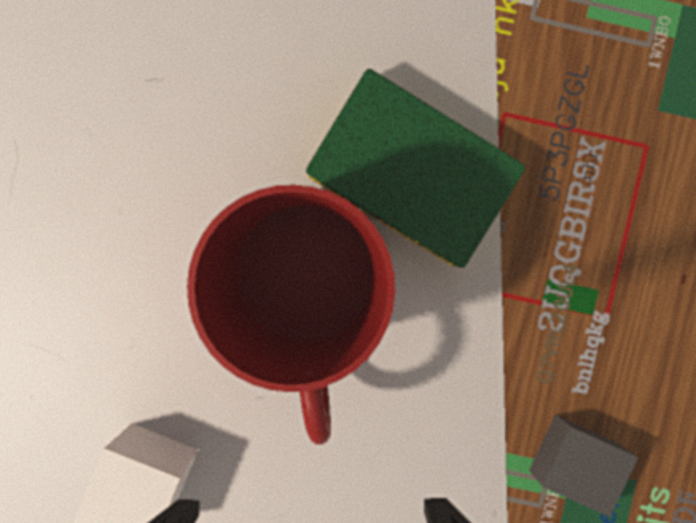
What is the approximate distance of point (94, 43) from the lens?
343 millimetres

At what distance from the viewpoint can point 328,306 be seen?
34.8 cm

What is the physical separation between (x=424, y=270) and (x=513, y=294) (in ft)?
0.179

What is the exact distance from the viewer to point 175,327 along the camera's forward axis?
35.1 centimetres

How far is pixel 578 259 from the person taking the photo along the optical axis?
1.161 ft

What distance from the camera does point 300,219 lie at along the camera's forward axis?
1.133 feet

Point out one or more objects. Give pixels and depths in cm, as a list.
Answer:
- mug (292, 294): 34.7 cm
- block (582, 466): 33.5 cm
- cube (134, 482): 31.1 cm
- sponge (414, 169): 32.3 cm

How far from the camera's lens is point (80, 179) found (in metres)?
0.346

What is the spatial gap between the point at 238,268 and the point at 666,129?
0.262m

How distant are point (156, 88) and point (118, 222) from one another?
0.262 ft

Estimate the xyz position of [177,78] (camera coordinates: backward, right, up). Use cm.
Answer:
(-34.5, -9.8, 10.4)

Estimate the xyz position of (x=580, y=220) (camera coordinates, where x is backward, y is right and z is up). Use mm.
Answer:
(-353, 136, 24)

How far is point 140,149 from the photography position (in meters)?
0.346

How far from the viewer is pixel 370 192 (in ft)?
1.060

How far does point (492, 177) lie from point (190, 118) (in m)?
0.174
